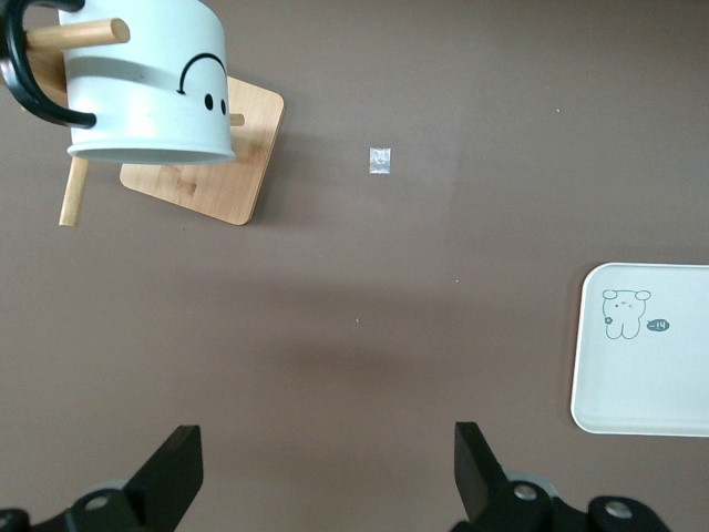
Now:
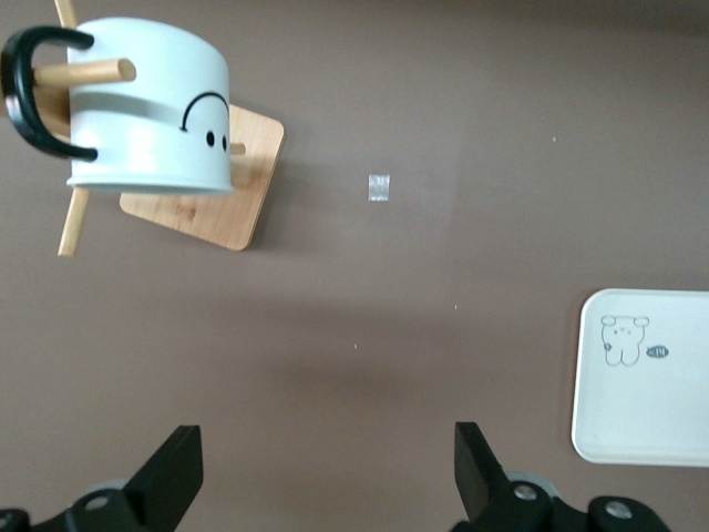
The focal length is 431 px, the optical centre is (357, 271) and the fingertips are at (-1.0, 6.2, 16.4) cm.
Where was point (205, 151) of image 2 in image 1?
[204, 114]
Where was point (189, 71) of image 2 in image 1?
[185, 33]
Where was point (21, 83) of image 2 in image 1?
[14, 46]
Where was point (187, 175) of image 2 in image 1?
[187, 139]
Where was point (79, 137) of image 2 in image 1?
[76, 104]
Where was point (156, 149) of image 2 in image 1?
[154, 113]
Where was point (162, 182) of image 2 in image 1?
[161, 146]
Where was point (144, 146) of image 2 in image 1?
[142, 111]
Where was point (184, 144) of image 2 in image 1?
[182, 108]
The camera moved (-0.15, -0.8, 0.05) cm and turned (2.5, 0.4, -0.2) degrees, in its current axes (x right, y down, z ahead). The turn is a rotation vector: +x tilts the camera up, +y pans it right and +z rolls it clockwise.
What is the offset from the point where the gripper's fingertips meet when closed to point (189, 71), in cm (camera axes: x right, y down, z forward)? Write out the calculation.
Match in image 1: (185, 33)
Lens distortion: small, but the shift is too small to rely on once the turn is undone
Estimated depth ≈ 23.7 cm
Right of the camera = (x - centre x) * depth / focal length = (189 - 357) * 23.7 / 431 = -9.2 cm
Down from the camera = (y - centre y) * depth / focal length = (71 - 271) * 23.7 / 431 = -11.0 cm
From the fingertips = (right, down, depth) - fingertips = (-9.2, -11.0, 23.7) - (-1.0, 6.2, 16.4) = (-8.2, -17.2, 7.3) cm
Is that point where the fingertips would close? no
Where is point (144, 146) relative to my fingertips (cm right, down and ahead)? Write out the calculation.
Match in image 1: (142, 111)
Lens distortion: small
With the camera's turn undone = (142, 111) rotated by (-2.5, -0.4, 0.2) degrees = (142, 131)
Parallax in y = 131 - 146 = -15 px
Pixels from centre = 131 - 271 = -140 px
Depth = (focal length * move down - pixels from centre * move ahead) / parallax = (431 * (-0.8) - (-140) * 0.05) / (-15) = (-344.8 - (-7)) / (-15) = -337.8 / (-15) = 22.5 cm
Right of the camera ≈ -11.3 cm
Down from the camera ≈ -6.6 cm
From the fingertips = (right, down, depth) - fingertips = (-11.3, -6.6, 22.5) - (-1.0, 6.2, 16.4) = (-10.3, -12.8, 6.1) cm
Is that point where the fingertips would close? no
